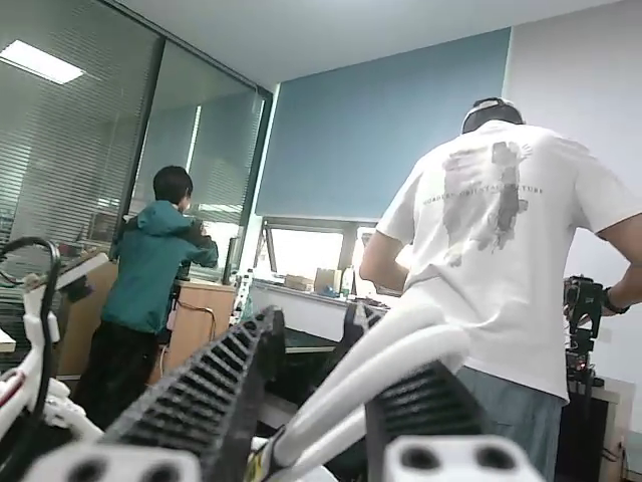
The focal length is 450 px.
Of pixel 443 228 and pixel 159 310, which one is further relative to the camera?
pixel 159 310

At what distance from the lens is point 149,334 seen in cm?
181.1

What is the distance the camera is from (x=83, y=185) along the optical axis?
250.5 centimetres

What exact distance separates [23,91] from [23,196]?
53.1 cm

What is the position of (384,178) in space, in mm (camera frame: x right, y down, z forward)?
(398, -327, 2578)

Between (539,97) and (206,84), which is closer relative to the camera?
(539,97)

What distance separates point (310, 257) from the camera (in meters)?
2.807

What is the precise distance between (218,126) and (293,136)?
525mm

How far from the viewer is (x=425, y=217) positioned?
3.038 feet

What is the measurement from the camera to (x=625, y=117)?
5.950 feet

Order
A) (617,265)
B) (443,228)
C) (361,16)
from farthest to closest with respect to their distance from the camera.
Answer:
(361,16)
(617,265)
(443,228)

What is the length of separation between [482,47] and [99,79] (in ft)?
6.873

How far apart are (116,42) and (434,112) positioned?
186.8 centimetres

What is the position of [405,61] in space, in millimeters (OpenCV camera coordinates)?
(534, -1021, 2674)

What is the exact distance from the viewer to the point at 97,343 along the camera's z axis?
181.5 cm

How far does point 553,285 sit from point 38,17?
271.5cm

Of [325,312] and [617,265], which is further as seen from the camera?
[325,312]

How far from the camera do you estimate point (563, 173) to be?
79.4cm

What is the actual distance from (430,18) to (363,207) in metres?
1.043

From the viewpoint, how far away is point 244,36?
2876 mm

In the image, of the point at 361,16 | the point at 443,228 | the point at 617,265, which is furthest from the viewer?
the point at 361,16

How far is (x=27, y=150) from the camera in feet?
7.615

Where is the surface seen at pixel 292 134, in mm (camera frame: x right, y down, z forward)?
(-157, -716, 3194)
